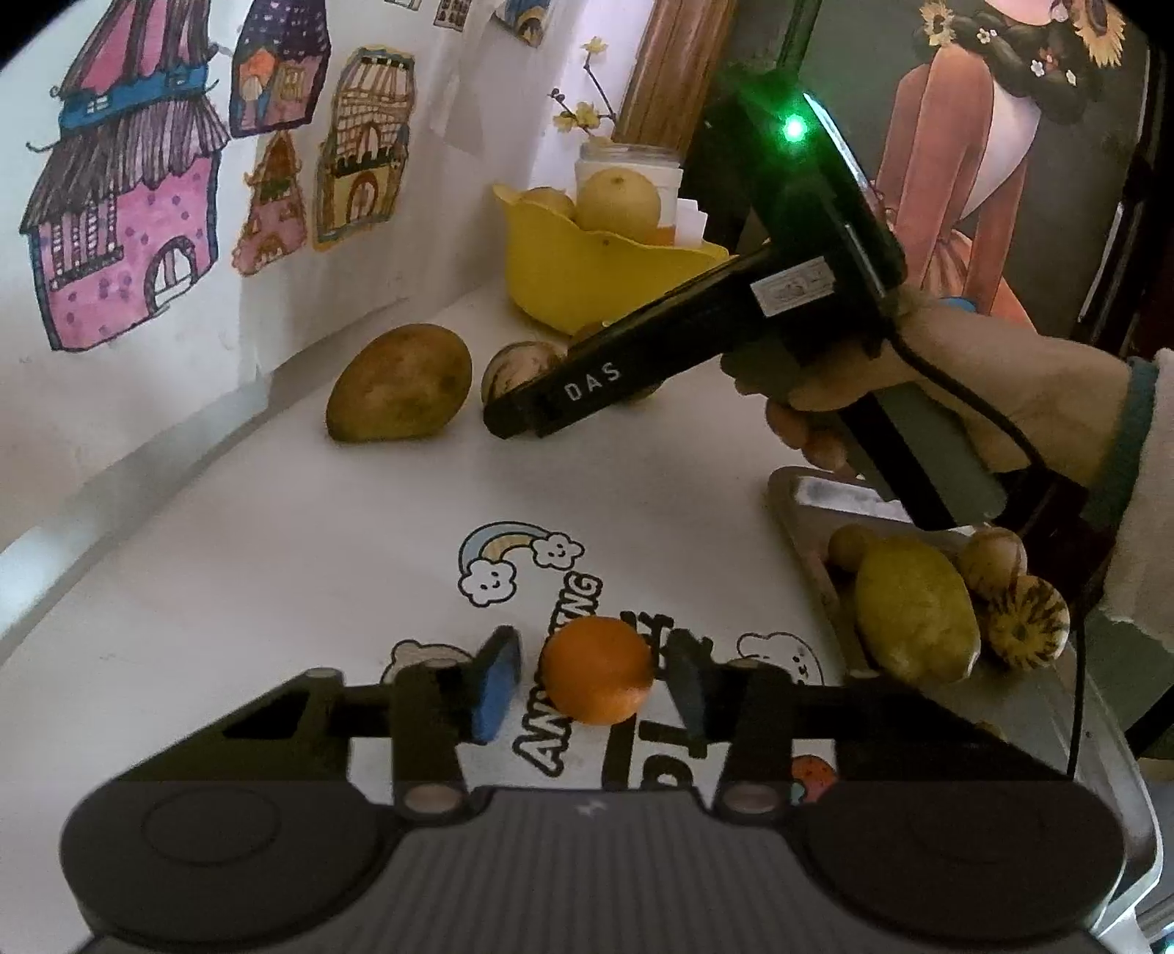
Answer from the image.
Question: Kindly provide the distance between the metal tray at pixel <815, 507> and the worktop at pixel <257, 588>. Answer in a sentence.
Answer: They're about 28.5 cm apart.

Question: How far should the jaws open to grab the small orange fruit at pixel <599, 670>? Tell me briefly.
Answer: Approximately 3.3 cm.

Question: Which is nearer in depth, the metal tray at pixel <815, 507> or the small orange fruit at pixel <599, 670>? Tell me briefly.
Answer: the small orange fruit

